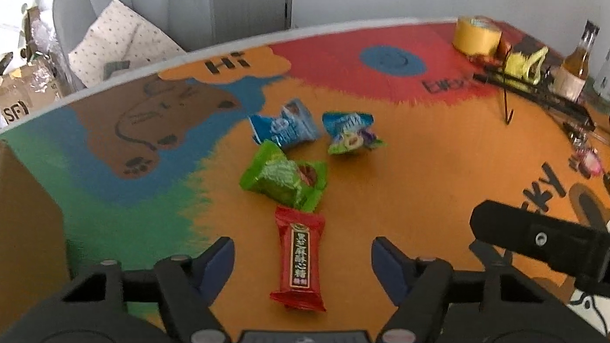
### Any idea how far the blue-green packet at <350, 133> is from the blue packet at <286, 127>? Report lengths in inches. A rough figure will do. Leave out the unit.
2

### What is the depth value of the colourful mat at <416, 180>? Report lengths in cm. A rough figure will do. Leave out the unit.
26

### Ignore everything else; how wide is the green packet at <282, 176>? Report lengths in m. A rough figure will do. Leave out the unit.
0.03

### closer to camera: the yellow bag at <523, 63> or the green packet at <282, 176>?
green packet

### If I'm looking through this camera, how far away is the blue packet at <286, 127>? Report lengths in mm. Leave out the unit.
256

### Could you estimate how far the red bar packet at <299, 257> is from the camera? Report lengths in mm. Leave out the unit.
189

